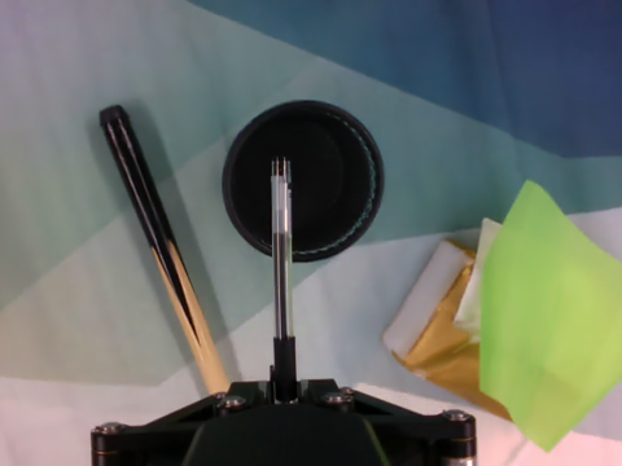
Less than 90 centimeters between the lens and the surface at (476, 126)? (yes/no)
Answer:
yes
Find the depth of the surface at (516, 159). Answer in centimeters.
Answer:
About 43.7 centimeters.
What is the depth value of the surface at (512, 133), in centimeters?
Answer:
It's 43.4 centimeters away.
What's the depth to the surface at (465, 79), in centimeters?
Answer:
About 42.2 centimeters from the camera.
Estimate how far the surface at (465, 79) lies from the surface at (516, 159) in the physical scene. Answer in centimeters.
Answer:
They're about 7.0 centimeters apart.
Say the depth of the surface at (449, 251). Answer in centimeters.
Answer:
Looks like 42.0 centimeters.
